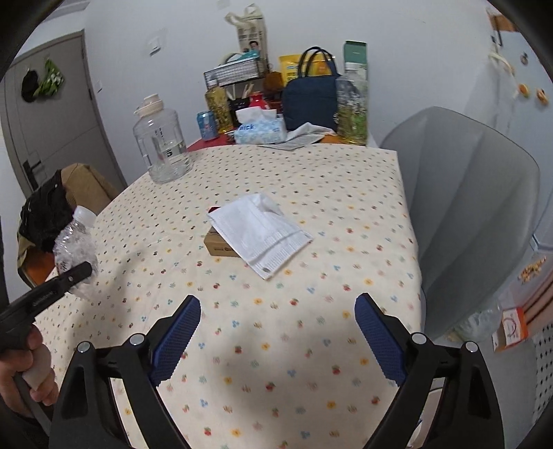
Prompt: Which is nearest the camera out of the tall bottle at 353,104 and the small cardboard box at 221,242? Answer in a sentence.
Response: Between the tall bottle at 353,104 and the small cardboard box at 221,242, the one more in the foreground is the small cardboard box.

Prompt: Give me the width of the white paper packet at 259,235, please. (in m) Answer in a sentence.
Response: Measured across, the white paper packet at 259,235 comes to 0.091 metres.

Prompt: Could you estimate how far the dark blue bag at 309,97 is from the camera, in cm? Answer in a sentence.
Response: The dark blue bag at 309,97 sits 52.1 centimetres from the camera.

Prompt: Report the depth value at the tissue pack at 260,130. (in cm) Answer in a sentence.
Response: Relative to the camera, the tissue pack at 260,130 sits at a depth of 52.4 centimetres.

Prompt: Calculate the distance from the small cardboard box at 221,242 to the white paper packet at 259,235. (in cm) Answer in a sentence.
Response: Between the small cardboard box at 221,242 and the white paper packet at 259,235, the distance is 5.0 centimetres.

